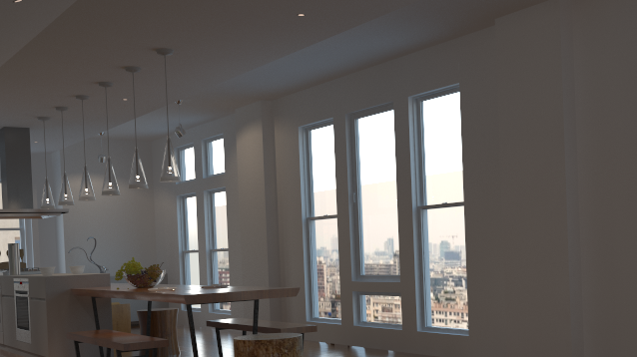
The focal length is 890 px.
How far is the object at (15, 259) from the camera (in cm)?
986.7
